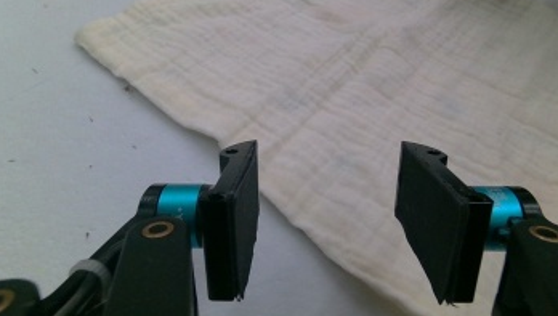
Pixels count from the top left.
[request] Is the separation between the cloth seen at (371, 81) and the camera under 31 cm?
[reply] Yes
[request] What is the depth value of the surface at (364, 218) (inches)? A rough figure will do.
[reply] 6 in
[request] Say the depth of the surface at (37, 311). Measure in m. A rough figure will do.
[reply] 0.05 m
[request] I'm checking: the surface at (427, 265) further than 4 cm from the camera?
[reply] Yes
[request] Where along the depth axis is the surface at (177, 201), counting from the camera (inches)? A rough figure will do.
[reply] 3 in
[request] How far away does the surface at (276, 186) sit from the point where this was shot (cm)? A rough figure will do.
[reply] 17 cm
